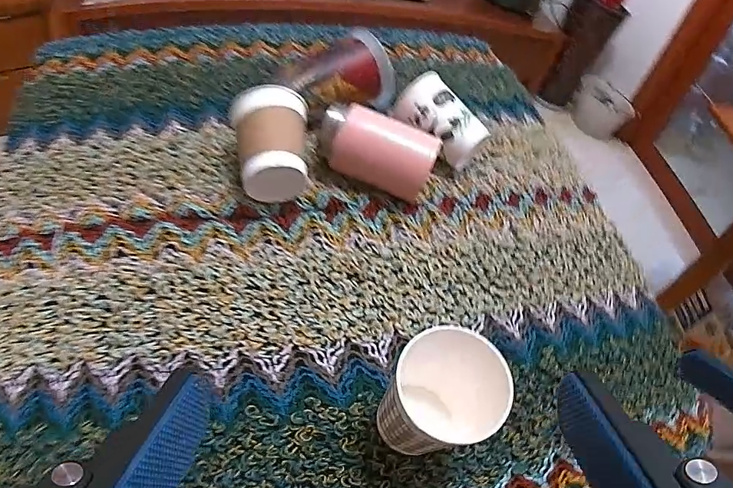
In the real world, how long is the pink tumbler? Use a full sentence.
At full length, the pink tumbler measures close to 10.3 cm.
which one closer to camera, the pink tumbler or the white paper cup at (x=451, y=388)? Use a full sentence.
Comparing the pink tumbler and the white paper cup at (x=451, y=388), the smaller distance from the camera belongs to the white paper cup.
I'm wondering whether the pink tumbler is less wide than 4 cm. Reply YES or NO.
NO
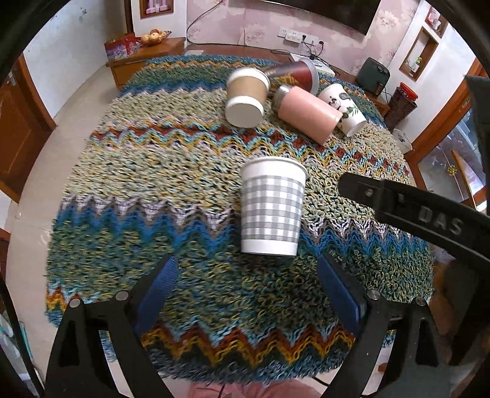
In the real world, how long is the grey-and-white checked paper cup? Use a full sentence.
At full length, the grey-and-white checked paper cup measures close to 8.5 cm.
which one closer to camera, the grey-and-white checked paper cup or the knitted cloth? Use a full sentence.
Comparing the grey-and-white checked paper cup and the knitted cloth, the smaller distance from the camera belongs to the grey-and-white checked paper cup.
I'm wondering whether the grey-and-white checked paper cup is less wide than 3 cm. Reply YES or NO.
NO
